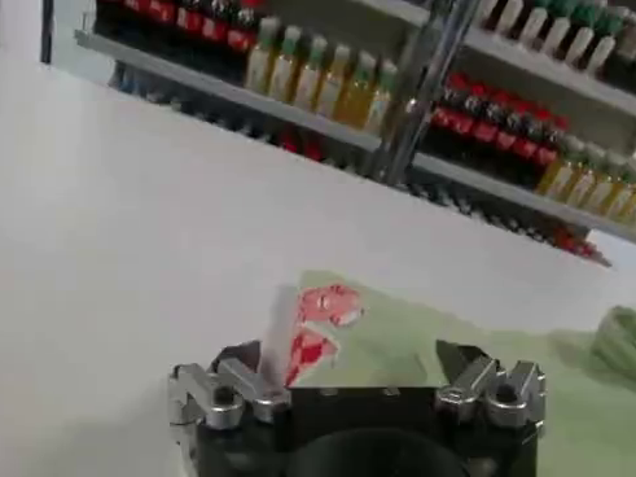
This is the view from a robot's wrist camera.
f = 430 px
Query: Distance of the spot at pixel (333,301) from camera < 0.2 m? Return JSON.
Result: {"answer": false}
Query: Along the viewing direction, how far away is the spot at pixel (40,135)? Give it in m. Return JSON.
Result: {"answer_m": 0.373}
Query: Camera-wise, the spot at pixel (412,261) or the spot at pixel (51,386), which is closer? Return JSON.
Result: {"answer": "spot at pixel (51,386)"}
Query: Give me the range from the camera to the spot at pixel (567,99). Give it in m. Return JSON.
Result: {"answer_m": 1.517}
